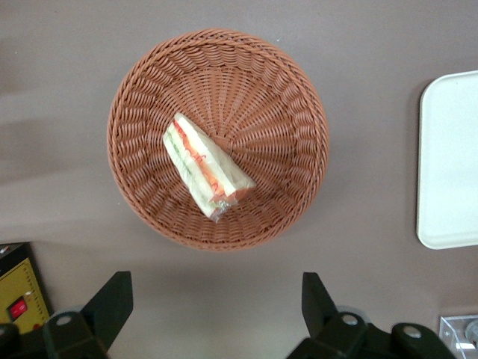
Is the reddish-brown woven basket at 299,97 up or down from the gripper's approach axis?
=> Up
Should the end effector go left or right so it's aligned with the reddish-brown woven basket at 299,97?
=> Right
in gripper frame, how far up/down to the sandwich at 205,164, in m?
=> 0.044 meters up
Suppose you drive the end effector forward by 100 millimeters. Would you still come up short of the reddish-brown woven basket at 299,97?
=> Yes
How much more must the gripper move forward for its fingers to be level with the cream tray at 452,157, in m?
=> 0.275 meters
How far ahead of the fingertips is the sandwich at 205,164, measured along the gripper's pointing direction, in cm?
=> 18.9 centimeters
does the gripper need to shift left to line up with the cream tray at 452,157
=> No
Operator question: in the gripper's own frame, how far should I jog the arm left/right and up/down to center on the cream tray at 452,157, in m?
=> 0.329 meters right and 0.046 meters up
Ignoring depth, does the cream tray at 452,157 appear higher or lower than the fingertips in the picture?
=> Higher
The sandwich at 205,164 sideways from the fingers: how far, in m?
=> 0.028 meters left
